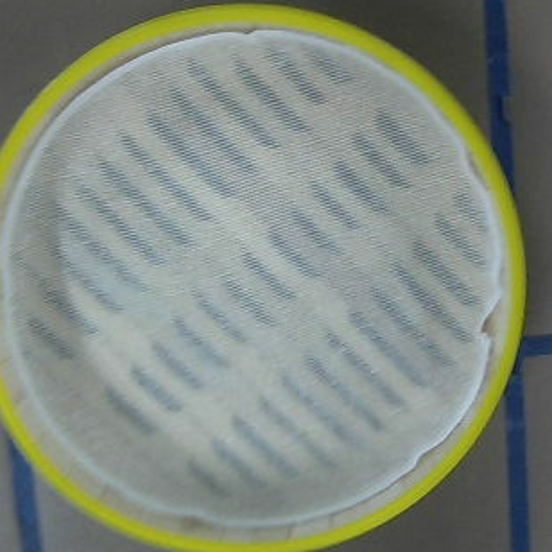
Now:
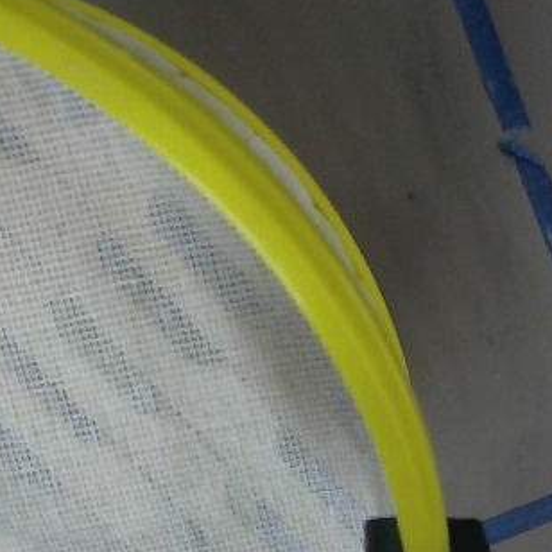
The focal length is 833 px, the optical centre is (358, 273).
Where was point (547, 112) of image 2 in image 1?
out of view
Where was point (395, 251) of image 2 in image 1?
out of view
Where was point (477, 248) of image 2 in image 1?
out of view
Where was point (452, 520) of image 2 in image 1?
on the gripper
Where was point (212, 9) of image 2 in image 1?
out of view
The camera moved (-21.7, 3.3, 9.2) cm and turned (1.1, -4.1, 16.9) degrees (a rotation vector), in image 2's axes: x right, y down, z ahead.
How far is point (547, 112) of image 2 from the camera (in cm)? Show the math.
In image 1: out of view, so can't triangulate
Depth ≈ 28.8 cm
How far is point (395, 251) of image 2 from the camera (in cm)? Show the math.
In image 1: out of view, so can't triangulate
Depth ≈ 29.3 cm
